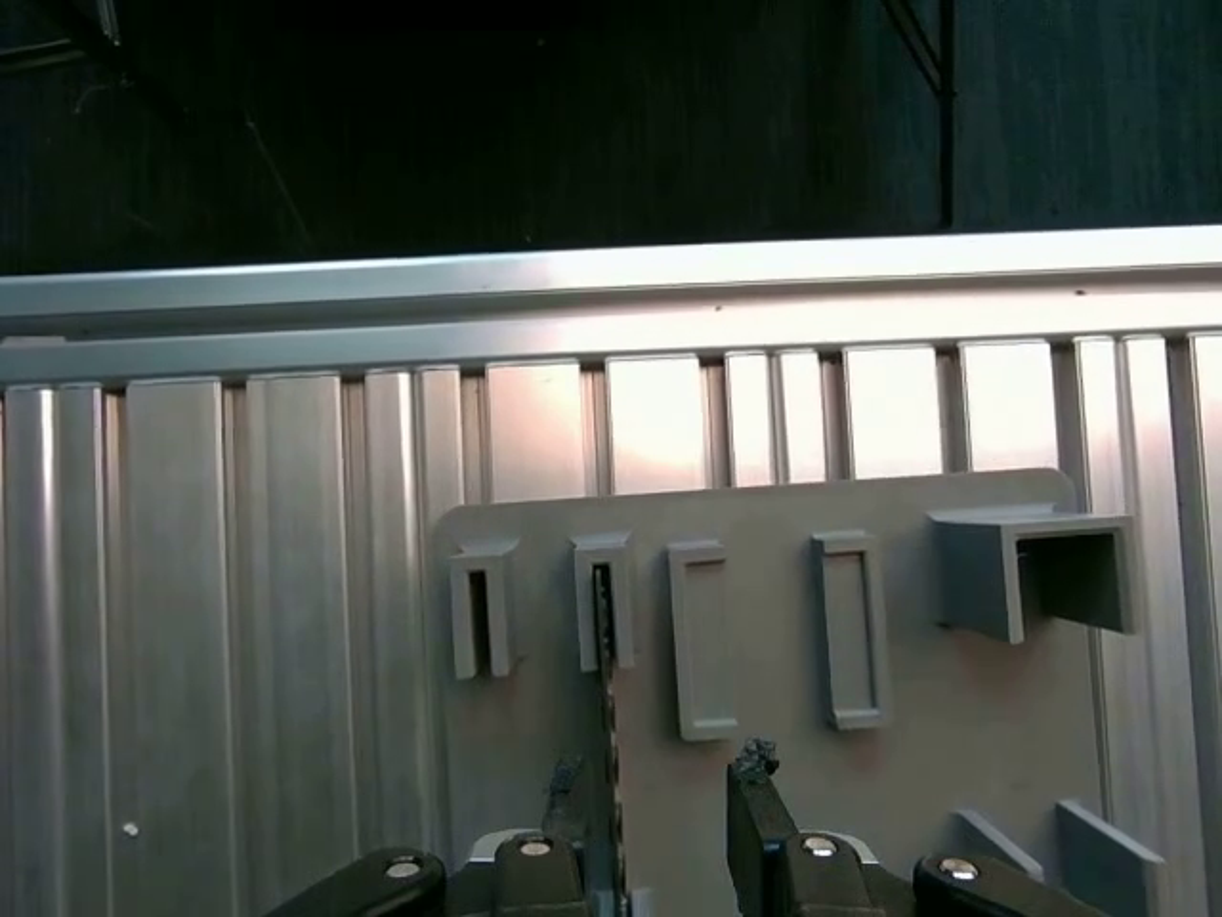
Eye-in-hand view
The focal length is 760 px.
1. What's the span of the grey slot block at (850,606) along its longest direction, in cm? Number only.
6.0
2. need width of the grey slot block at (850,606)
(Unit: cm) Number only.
2.0
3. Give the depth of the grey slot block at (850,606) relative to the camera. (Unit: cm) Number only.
23.3
